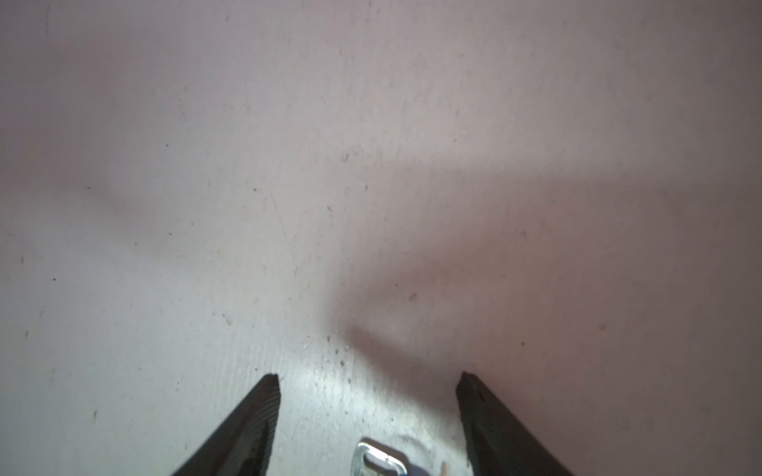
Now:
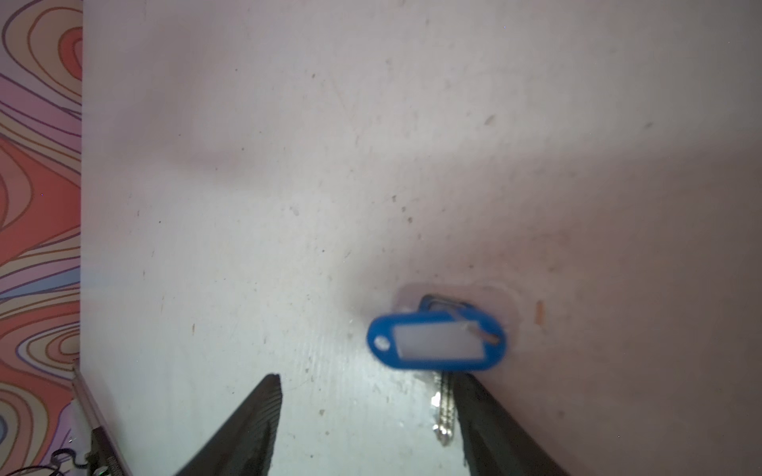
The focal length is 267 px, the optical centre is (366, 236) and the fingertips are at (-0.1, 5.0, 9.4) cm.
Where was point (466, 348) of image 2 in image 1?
out of view
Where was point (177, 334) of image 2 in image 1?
[71, 418]
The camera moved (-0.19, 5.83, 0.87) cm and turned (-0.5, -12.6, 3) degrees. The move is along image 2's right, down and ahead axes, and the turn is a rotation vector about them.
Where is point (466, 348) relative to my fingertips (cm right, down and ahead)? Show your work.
In image 1: out of view, so can't triangulate
Depth by eye ~ 9.1 cm
Right of the camera ~ 3.4 cm
Down from the camera ~ 3.6 cm
From the fingertips = (right, down, depth) - fingertips = (3.4, 3.6, 9.1) - (-0.1, 5.0, 9.4) = (3.5, -1.4, -0.3) cm
Would closing now pinch that exact spot? maybe
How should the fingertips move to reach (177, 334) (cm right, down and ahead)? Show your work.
In image 1: (71, 418)
Lens distortion: small
Corrected for the turn = (71, 418) rotated by (0.5, 12.6, -3) degrees = (186, 394)
Disparity in y = 394 - 334 = 60 px
Pixels from centre = 394 - 236 = 158 px
Depth = (focal length * move down - pixels from centre * move ahead) / disparity = (267 * 5.83 - 158 * 0.87) / 60 = (1556.61 - 137.46) / 60 = 1419.15 / 60 = 23.7 cm
Right of the camera ~ -16.8 cm
Down from the camera ~ 8.2 cm
From the fingertips = (right, down, depth) - fingertips = (-16.8, 8.2, 23.7) - (-0.1, 5.0, 9.4) = (-16.7, 3.2, 14.3) cm
Would closing now pinch that exact spot? no
